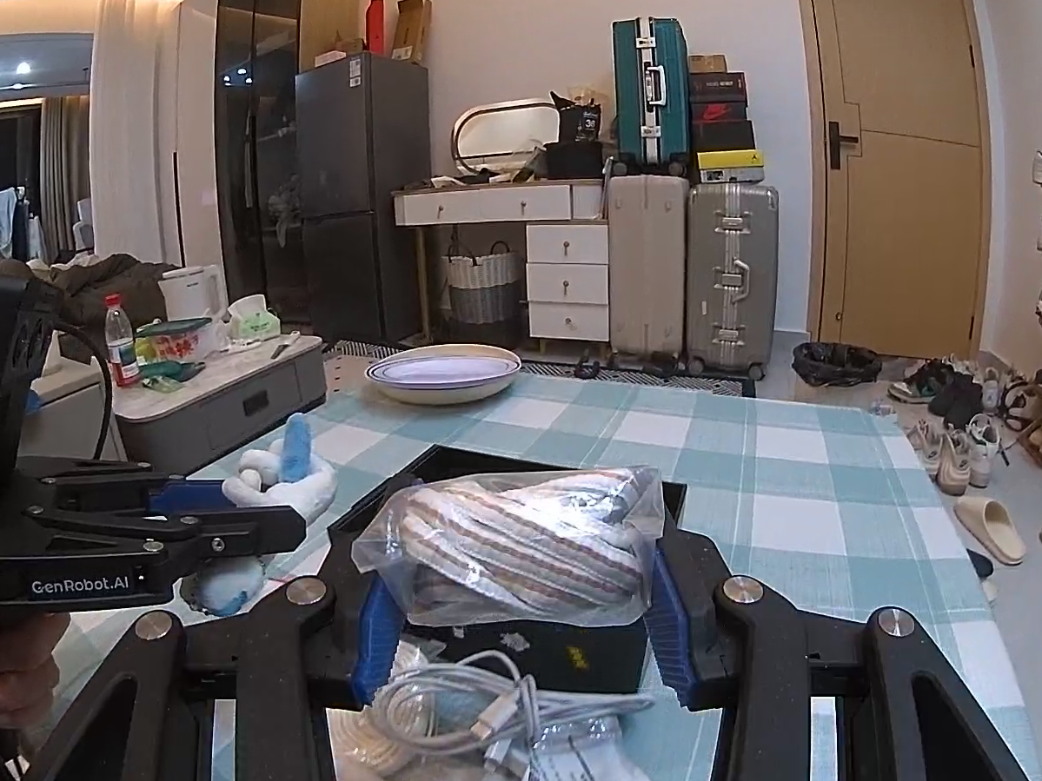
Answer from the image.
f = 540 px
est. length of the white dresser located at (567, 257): 47.4 centimetres
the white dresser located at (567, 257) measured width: 33.7 centimetres
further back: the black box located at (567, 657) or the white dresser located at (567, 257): The white dresser
